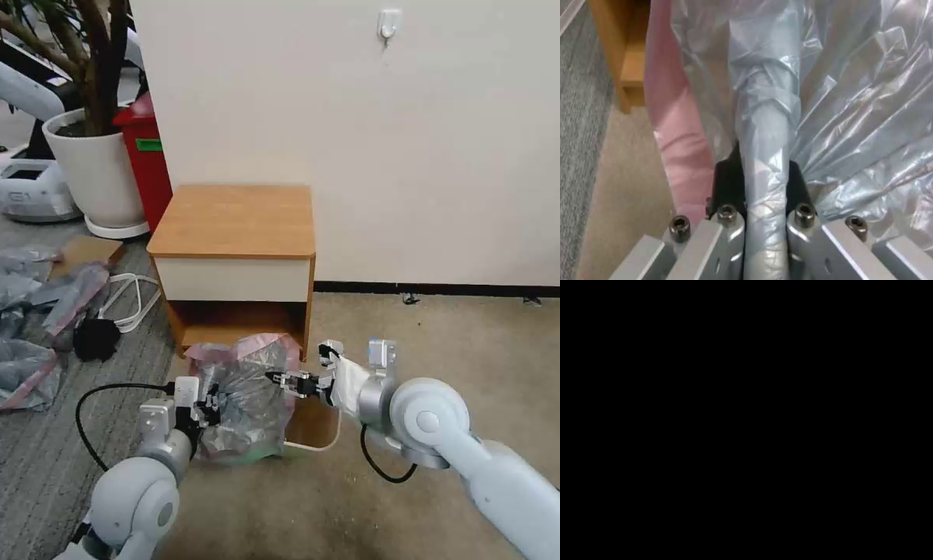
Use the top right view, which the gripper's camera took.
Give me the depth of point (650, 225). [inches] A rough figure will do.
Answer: Approximately 15 in.
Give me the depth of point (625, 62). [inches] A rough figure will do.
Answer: Approximately 17 in.
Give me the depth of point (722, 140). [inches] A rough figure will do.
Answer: Approximately 6 in.
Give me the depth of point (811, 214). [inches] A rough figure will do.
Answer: Approximately 4 in.
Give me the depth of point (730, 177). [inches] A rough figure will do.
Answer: Approximately 5 in.
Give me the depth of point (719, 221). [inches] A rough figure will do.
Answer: Approximately 4 in.
